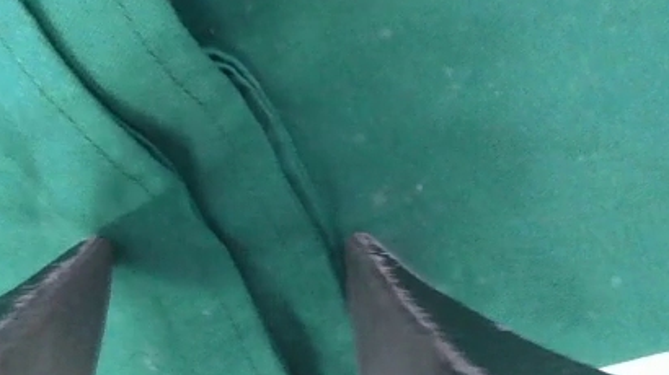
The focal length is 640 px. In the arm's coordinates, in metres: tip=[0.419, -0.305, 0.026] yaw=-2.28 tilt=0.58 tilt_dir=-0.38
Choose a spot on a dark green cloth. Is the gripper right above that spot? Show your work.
Dark green cloth: at (222, 7)
Spot straight below the gripper: (233, 234)
Offset right in the image ≈ -0.002 m
Offset up in the image ≈ 0.053 m
Image right, in the arm's axes = (cos(yaw), sin(yaw)) = (cos(-2.28), sin(-2.28)) = (-0.651, -0.759)
Image up, in the arm's axes = (-sin(yaw), cos(yaw)) = (0.759, -0.651)
Move = offset right × image right + offset up × image up = -0.002 × (-0.651, -0.759) + 0.053 × (0.759, -0.651) = (0.042, -0.033) m
Target = tip + move = (0.419, -0.305) + (0.042, -0.033) = (0.461, -0.338) m
Length of the move = √(0.042² + (-0.033)²) = 0.053 m
Lined up (within 0.02 m)? 0.053 ≥ 0.02, so no
